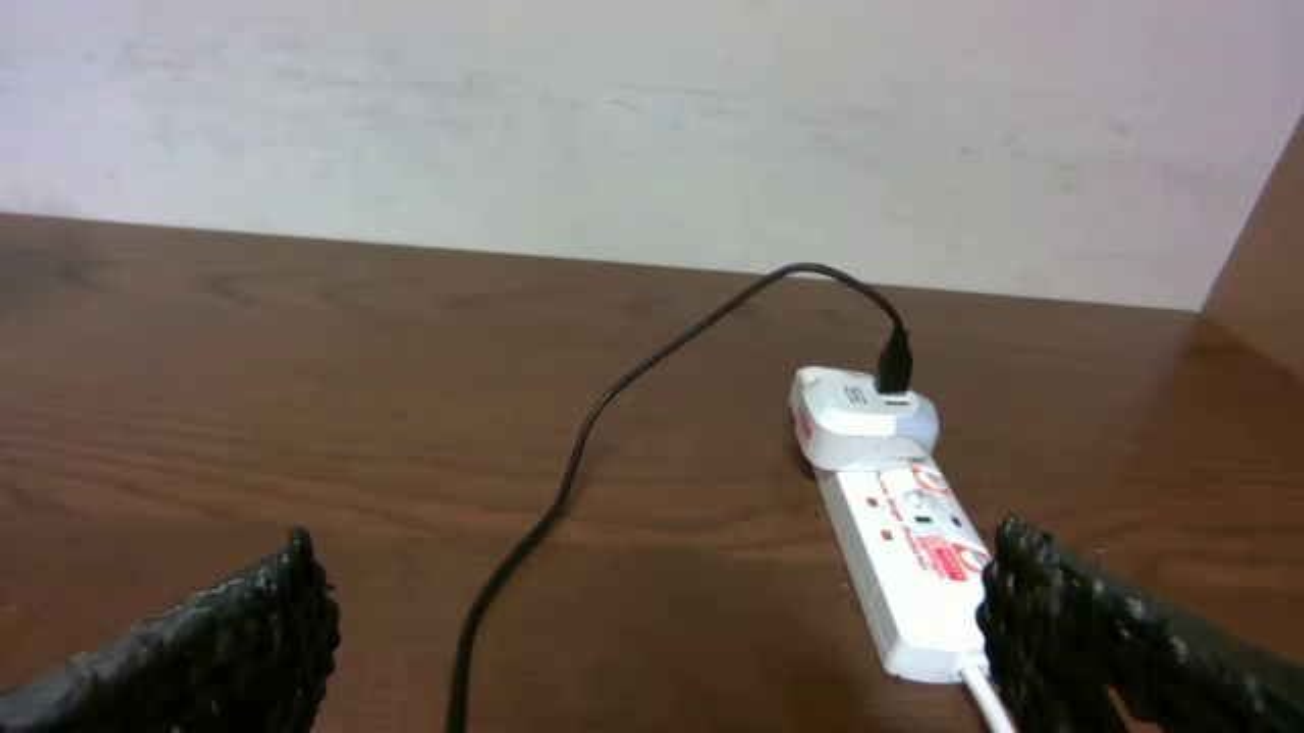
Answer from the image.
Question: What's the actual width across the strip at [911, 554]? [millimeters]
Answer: 67 mm

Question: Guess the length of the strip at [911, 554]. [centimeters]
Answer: 16.0 cm

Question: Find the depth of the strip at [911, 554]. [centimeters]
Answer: 30.4 cm

